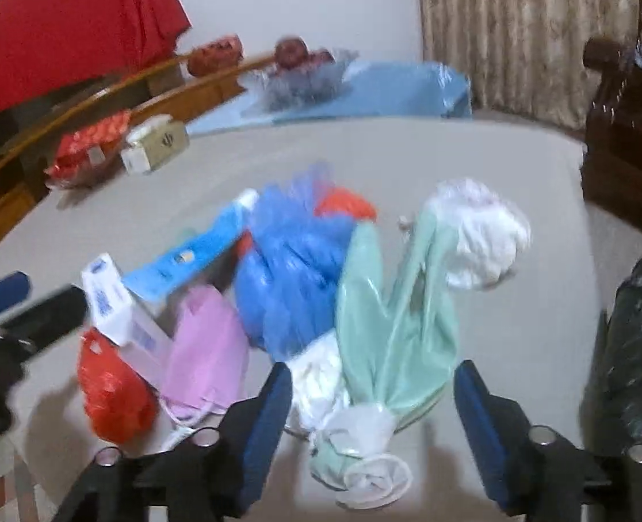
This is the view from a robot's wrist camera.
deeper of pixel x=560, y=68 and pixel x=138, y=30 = pixel x=560, y=68
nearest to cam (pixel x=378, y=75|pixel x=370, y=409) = pixel x=370, y=409
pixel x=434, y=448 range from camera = 0.145 metres
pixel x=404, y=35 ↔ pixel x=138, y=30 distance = 1.798 metres
